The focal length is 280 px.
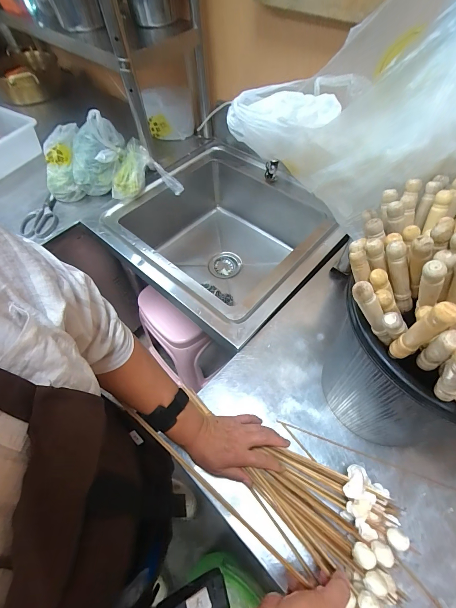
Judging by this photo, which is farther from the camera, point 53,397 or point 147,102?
point 147,102

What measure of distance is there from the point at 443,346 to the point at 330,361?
0.38 m

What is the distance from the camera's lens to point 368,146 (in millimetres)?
325

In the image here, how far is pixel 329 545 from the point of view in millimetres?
381

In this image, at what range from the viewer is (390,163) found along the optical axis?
32.2cm

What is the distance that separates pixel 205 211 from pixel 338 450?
3.073 feet

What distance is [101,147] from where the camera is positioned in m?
0.84

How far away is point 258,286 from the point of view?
0.68m

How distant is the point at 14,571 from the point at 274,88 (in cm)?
47.7

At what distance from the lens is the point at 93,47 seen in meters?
0.73

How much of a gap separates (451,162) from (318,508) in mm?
475

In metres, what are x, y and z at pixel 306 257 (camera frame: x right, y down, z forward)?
(0.192, -0.113, 0.694)

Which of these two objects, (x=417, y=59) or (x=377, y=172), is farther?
(x=377, y=172)

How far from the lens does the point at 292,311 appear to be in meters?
0.64

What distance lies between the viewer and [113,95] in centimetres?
141.0

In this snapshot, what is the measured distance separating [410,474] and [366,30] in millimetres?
623

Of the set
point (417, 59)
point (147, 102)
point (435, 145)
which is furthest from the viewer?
point (147, 102)

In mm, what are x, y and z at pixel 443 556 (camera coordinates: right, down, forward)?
(307, 360, 405)

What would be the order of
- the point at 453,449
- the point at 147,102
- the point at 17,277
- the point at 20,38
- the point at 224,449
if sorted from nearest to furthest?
1. the point at 17,277
2. the point at 224,449
3. the point at 453,449
4. the point at 147,102
5. the point at 20,38

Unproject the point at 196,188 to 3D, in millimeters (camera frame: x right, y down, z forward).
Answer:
(-116, -429, 1058)

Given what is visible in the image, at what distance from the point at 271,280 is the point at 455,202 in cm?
39.5

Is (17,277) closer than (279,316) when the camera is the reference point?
Yes

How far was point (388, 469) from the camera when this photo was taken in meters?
0.46
